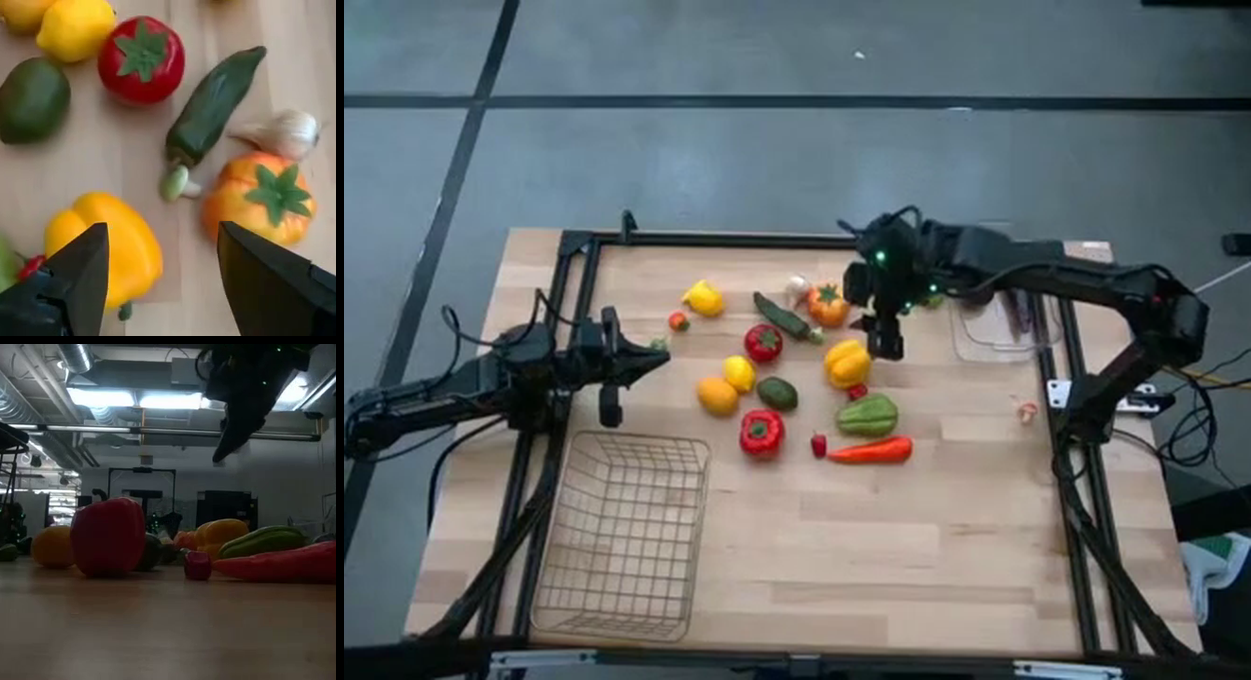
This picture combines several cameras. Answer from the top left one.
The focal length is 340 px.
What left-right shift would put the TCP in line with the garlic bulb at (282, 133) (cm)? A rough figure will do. Right by 12 centimetres
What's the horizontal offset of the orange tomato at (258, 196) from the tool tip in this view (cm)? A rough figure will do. Right by 8 centimetres
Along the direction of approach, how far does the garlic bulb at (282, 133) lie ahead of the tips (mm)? 175 millimetres
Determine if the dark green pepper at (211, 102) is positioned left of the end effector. No
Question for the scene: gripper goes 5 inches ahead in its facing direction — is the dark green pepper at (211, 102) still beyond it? Yes
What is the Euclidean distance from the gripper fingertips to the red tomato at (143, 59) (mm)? 179 millimetres
